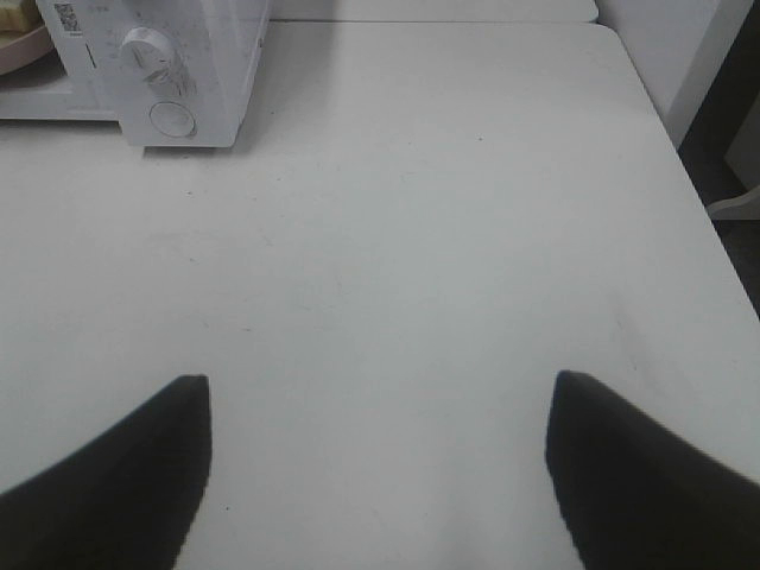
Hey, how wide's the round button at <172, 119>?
Around 3.5 centimetres
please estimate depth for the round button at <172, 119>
Around 49.5 centimetres
